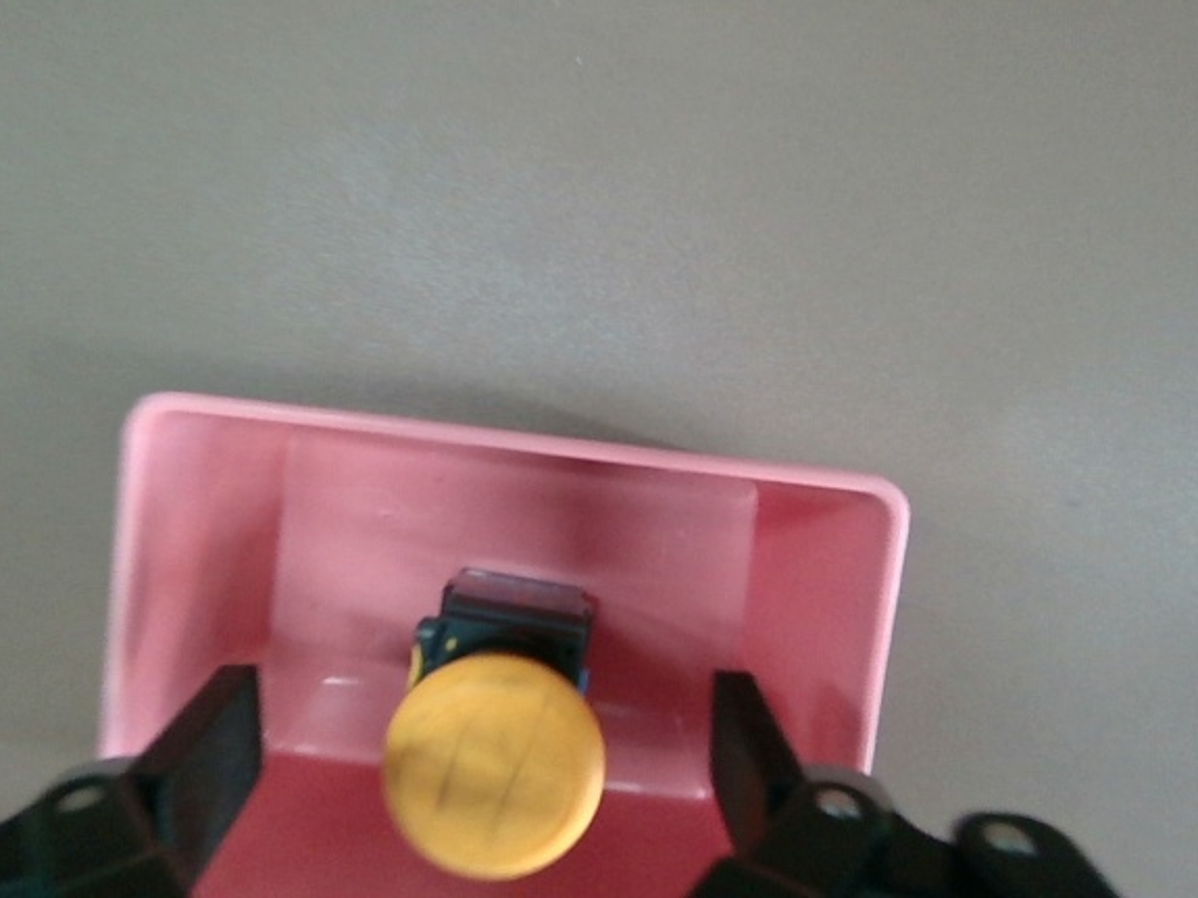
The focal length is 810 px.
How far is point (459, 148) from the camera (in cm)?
21.2
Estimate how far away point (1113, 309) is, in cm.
21.6
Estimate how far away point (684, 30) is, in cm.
21.1
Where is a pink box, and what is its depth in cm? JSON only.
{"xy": [288, 538], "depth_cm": 21.4}
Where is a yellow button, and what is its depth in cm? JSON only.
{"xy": [492, 746], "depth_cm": 13.6}
